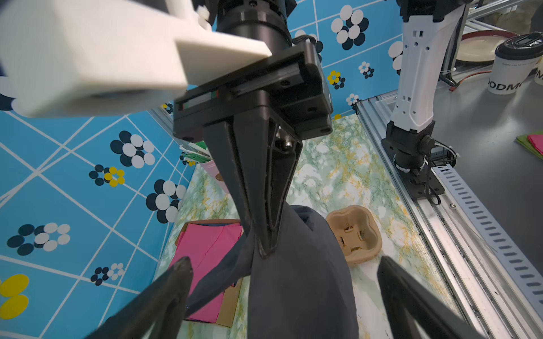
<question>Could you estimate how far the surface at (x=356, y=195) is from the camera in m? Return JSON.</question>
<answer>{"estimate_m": 0.510}</answer>
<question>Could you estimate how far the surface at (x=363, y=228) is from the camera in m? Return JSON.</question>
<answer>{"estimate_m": 0.418}</answer>
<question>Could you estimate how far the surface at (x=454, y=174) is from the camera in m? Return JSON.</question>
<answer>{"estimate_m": 0.459}</answer>
